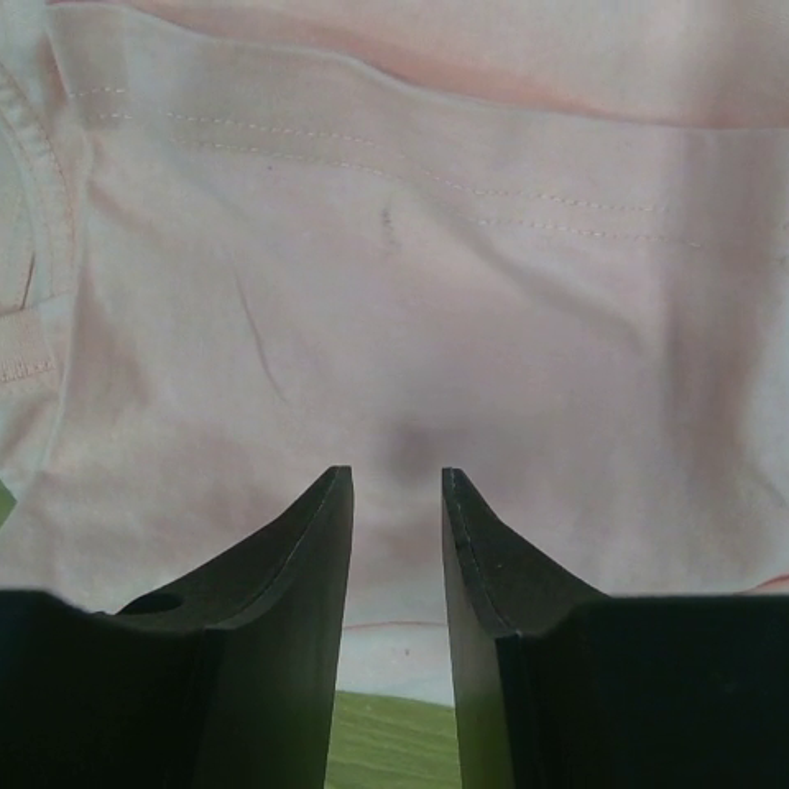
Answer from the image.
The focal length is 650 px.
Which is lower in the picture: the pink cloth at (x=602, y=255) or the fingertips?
The fingertips.
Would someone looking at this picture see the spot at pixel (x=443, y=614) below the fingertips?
Yes.
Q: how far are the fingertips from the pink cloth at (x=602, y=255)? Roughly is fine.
3 inches.
